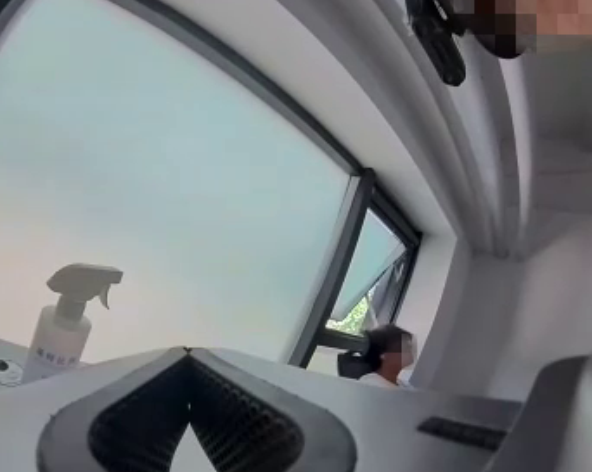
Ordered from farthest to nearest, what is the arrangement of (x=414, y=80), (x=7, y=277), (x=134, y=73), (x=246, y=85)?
(x=414, y=80) > (x=246, y=85) > (x=134, y=73) > (x=7, y=277)

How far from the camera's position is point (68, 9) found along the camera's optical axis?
16.64 inches

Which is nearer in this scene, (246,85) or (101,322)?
(101,322)

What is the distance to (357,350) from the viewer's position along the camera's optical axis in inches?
52.88

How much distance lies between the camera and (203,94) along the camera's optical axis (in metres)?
0.801

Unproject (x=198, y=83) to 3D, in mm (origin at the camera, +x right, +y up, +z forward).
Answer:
(-302, 536, 782)

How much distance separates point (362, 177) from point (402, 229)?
0.604 m

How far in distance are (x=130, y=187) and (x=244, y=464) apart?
787 millimetres

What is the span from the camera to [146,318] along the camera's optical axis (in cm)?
75.2

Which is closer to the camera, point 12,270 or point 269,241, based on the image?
point 12,270

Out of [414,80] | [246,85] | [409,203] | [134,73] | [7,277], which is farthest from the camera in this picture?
[409,203]

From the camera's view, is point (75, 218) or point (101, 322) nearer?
point (75, 218)

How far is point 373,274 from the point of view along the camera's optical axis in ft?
6.508

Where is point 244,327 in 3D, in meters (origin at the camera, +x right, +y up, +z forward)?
(-0.196, -0.388, 1.068)

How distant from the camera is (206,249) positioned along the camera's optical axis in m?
0.885

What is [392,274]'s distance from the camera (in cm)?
203.3

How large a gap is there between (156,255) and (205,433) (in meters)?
0.777

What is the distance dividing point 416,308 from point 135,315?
1771 millimetres

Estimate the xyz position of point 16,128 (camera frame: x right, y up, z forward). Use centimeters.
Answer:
(-71.5, 30.2, 39.3)

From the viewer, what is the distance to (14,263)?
434 millimetres

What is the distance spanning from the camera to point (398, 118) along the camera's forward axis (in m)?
1.075

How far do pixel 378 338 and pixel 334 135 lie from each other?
96.9 centimetres

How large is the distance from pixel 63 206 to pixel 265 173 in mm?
748
